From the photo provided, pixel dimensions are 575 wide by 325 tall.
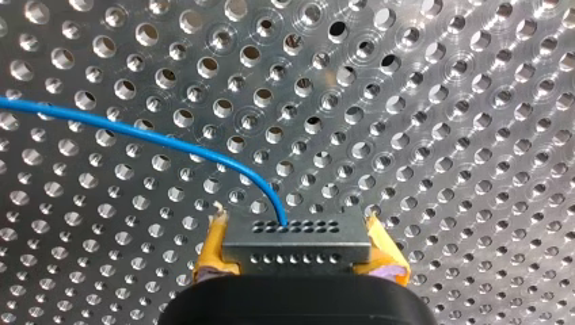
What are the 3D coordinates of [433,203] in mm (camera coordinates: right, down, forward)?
(80, 17, 227)

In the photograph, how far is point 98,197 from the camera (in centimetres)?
21.9

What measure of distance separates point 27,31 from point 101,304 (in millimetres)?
167

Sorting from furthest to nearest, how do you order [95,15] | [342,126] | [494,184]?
1. [494,184]
2. [342,126]
3. [95,15]

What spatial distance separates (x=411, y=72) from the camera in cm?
18.8

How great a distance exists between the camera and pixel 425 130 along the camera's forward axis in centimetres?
20.4

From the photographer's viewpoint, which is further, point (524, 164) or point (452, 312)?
point (452, 312)

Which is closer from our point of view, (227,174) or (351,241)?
(351,241)

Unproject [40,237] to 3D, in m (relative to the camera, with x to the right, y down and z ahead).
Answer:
(-0.141, 0.036, 0.231)

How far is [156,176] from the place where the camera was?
0.213 meters

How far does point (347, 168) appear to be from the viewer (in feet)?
0.707

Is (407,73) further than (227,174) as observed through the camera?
No

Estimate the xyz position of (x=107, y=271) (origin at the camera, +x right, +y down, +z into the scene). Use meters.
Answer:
(-0.110, 0.059, 0.249)

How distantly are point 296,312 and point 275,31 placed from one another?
13.5cm

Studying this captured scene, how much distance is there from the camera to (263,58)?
18.3 cm

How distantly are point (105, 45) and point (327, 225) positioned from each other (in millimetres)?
130

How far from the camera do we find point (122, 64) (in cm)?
18.3

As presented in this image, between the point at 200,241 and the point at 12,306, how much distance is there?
135mm

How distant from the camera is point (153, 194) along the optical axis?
21.8cm

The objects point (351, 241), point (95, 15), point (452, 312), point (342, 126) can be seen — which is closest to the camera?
point (351, 241)

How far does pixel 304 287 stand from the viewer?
81 mm

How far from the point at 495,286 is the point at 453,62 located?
0.155 m

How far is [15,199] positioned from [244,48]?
0.492 feet
